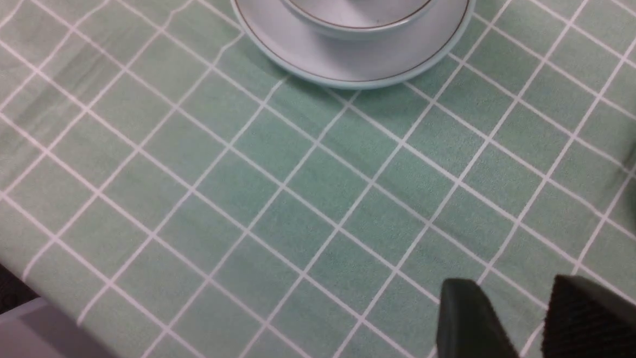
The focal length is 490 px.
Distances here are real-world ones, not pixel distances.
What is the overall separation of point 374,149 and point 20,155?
0.24m

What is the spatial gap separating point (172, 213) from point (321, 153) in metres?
0.11

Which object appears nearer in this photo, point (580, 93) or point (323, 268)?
point (323, 268)

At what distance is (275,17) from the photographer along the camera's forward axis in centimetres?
37.0

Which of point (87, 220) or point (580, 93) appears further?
point (580, 93)

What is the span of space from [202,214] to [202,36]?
0.14 metres

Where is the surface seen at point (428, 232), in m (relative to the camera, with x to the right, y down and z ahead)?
(0.077, 0.037, 0.337)

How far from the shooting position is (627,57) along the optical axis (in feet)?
1.23

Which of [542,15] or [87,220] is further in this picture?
[542,15]

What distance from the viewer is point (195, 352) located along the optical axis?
31.5cm

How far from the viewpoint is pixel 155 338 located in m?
0.32

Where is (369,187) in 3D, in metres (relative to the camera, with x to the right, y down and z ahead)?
(0.036, 0.006, 0.345)

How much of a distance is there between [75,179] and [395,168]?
221mm

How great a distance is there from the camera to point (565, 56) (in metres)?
0.37

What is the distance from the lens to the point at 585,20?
0.38 m

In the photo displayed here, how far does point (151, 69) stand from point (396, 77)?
178 mm

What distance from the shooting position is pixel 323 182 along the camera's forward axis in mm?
345

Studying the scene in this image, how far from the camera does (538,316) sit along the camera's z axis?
32.3cm

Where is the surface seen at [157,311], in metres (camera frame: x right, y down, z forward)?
(-0.104, 0.086, 0.321)

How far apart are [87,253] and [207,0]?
20.3 centimetres

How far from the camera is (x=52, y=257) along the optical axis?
1.081 ft
